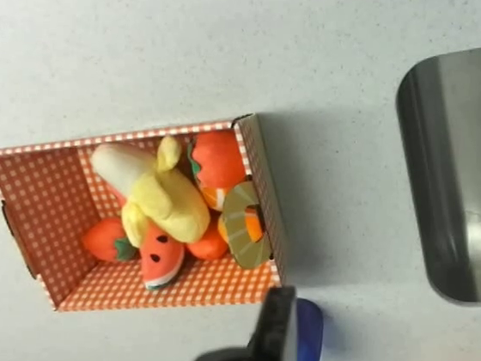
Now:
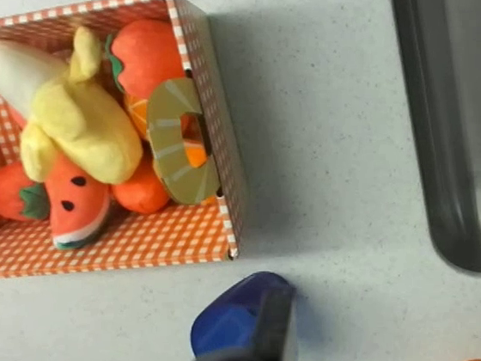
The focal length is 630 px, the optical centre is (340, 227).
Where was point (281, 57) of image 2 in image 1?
[313, 144]
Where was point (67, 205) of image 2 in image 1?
[154, 258]
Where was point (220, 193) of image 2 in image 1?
[271, 257]
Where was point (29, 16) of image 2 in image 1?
[134, 134]
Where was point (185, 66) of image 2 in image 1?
[247, 172]
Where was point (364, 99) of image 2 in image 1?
[376, 176]
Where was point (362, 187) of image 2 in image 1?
[375, 239]
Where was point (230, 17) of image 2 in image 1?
[274, 115]
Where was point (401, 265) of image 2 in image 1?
[405, 295]
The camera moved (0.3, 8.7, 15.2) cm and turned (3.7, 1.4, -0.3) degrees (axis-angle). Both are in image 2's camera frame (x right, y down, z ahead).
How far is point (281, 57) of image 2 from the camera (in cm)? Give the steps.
In image 1: (313, 144)
Lens distortion: small
Corrected for the turn = (313, 144) rotated by (-3.7, -1.4, 0.3) degrees = (298, 185)
Shift in y = 185 − 57 = 128 px
Pixels from centre = 185 − 227 = -42 px
Depth = (focal length × move down − pixels from centre × move ahead) / shift = (630 × 8.7 − (-42) × 15.2) / 128 = (5481 − (-638.4)) / 128 = 6119.4 / 128 = 47.8 cm
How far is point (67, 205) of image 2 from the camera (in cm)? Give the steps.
In image 1: (154, 258)
Lens distortion: small
Corrected for the turn = (154, 258) rotated by (-3.7, -1.4, 0.3) degrees = (136, 298)
Shift in y = 298 − 205 = 93 px
Pixels from centre = 298 − 227 = 71 px
Depth = (focal length × move down − pixels from centre × move ahead) / shift = (630 × 8.7 − 71 × 15.2) / 93 = (5481 − 1079.2) / 93 = 4401.8 / 93 = 47.3 cm
